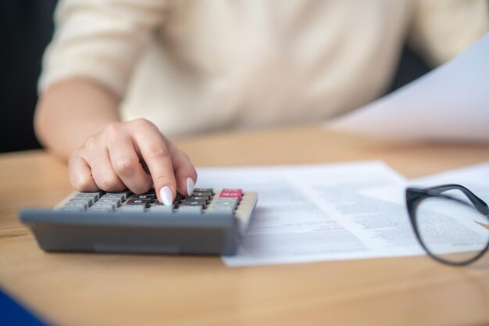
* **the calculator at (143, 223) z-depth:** 556 millimetres
